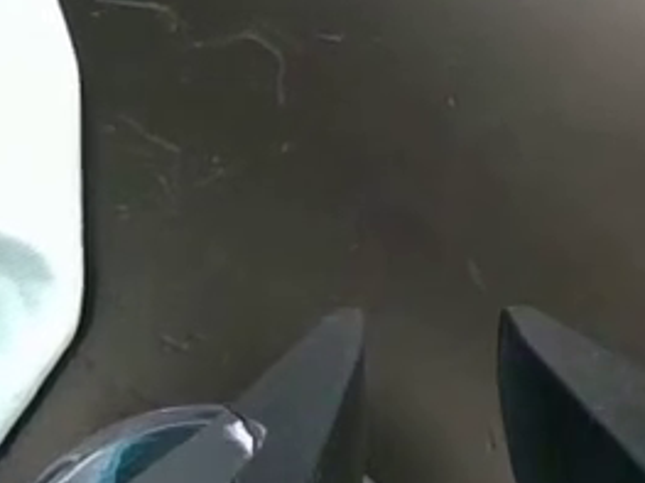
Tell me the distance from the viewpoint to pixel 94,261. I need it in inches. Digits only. 8.9
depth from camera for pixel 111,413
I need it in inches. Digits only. 8.6
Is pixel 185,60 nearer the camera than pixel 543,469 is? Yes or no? No.
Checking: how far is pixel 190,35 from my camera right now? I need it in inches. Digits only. 9.6
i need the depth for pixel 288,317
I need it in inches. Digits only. 8.9
